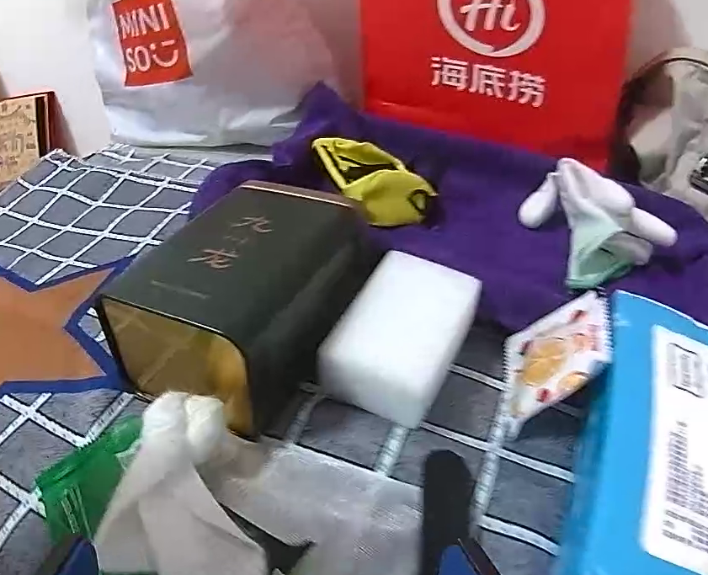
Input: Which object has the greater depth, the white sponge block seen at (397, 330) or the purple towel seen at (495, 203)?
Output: The purple towel
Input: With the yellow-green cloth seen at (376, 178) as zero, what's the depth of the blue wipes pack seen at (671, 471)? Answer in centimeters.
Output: -20.2 centimetres
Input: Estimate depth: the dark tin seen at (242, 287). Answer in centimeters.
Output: 20.2 centimetres
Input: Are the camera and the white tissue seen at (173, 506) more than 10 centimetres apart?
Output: Yes
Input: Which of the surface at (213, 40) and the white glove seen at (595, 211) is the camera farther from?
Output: The surface at (213, 40)
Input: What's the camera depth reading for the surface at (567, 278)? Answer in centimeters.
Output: 32.6 centimetres
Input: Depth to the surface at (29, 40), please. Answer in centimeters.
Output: 67.0 centimetres
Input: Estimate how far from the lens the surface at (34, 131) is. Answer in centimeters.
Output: 71.7 centimetres
